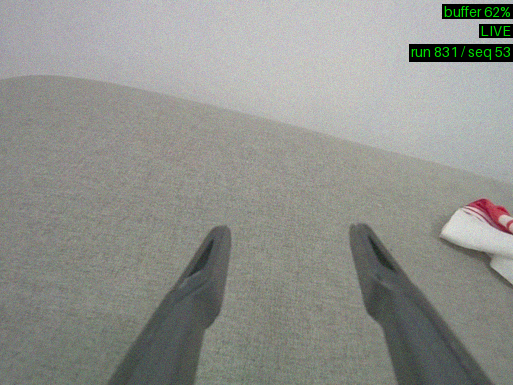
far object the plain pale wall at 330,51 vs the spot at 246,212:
The plain pale wall at 330,51
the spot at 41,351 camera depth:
149 millimetres
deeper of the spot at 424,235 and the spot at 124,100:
The spot at 124,100
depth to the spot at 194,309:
75 millimetres
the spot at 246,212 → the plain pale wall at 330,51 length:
368 millimetres
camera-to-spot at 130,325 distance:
162 millimetres
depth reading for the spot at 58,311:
163 millimetres
